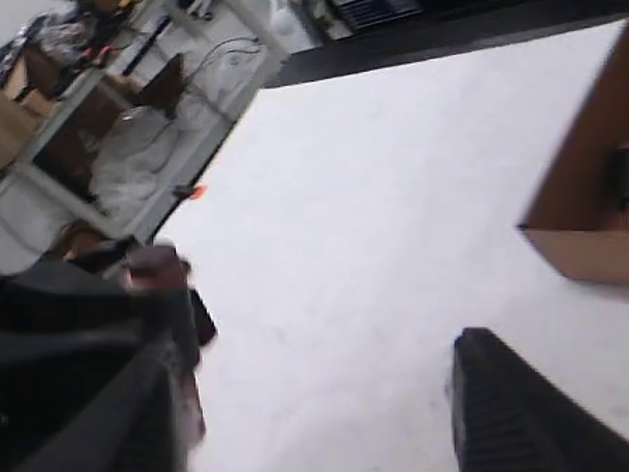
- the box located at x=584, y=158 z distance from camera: 0.4 m
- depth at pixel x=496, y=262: 0.4 m
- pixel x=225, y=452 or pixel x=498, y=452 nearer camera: pixel x=498, y=452
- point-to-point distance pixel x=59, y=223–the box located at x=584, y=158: 2.1 m
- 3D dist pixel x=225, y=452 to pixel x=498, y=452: 0.4 m
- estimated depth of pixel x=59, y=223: 2.2 m
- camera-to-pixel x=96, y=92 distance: 2.4 m
